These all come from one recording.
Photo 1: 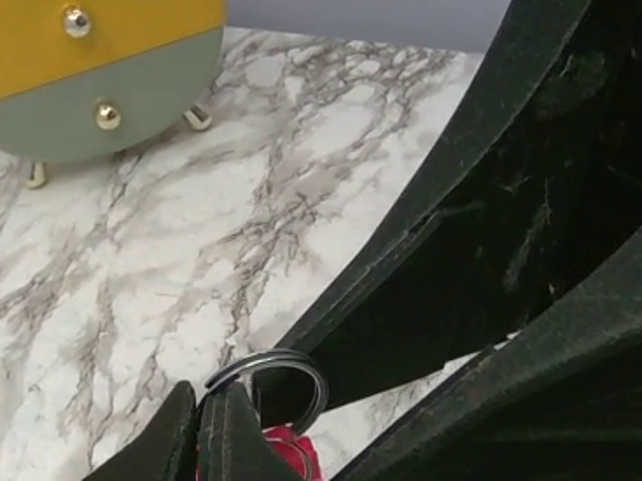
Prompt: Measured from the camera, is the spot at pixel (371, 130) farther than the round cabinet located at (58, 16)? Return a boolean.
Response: true

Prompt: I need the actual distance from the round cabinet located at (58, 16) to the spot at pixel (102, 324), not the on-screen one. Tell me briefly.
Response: Looks like 8.7 inches.

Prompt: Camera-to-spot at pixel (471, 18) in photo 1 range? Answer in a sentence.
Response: I'd say 27.3 inches.

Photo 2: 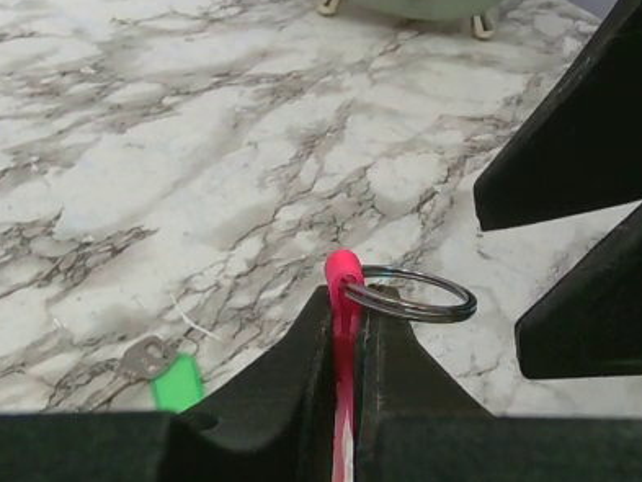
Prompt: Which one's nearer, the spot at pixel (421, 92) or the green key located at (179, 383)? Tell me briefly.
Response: Looks like the green key located at (179, 383).

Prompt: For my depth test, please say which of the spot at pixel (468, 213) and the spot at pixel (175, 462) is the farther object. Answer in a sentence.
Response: It's the spot at pixel (468, 213).

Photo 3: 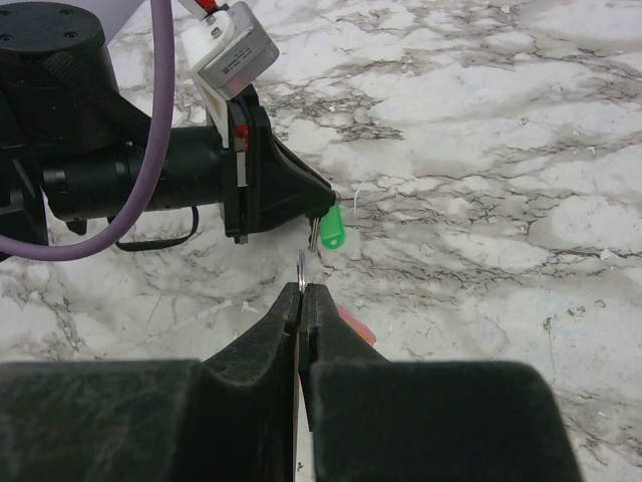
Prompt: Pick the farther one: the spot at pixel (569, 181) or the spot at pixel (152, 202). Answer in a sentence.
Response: I think the spot at pixel (569, 181).

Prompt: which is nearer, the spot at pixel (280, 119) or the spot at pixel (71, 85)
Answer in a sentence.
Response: That's the spot at pixel (71, 85).

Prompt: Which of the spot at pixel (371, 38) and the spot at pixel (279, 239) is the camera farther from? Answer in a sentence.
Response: My answer is the spot at pixel (371, 38).

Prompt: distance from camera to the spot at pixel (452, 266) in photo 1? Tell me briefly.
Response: Depth: 5.9 inches.

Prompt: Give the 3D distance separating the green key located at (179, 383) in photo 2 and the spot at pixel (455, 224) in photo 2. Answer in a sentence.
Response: They're about 7.9 inches apart.

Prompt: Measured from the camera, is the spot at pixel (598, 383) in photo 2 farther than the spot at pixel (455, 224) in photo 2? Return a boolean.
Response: false

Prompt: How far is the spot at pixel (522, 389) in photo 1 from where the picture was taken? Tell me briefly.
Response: Roughly 4.5 inches from the viewpoint.

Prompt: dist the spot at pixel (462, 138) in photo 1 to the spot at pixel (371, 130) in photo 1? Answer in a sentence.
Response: They're about 17.9 inches apart.

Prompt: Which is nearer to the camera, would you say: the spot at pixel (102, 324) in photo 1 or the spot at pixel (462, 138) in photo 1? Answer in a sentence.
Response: Pretty sure it's the spot at pixel (462, 138) in photo 1.

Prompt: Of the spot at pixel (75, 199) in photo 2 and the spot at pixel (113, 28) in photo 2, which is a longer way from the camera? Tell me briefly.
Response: The spot at pixel (113, 28) in photo 2.

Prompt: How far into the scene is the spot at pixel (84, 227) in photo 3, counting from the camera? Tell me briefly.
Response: Estimated at 11.3 inches.

